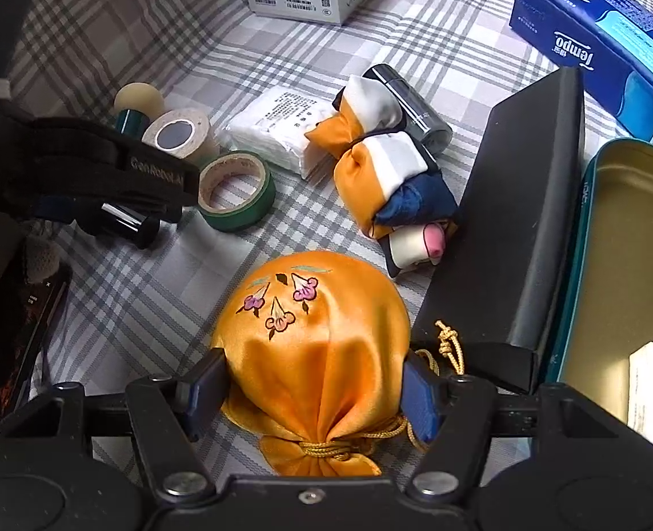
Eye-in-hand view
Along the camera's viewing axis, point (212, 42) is 32.3 centimetres out.
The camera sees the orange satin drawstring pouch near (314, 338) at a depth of 11.8 centimetres.
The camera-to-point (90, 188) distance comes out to 13.2 centimetres.
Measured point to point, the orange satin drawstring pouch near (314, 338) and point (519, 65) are 28.0 centimetres apart.
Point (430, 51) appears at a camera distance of 28.9 centimetres.
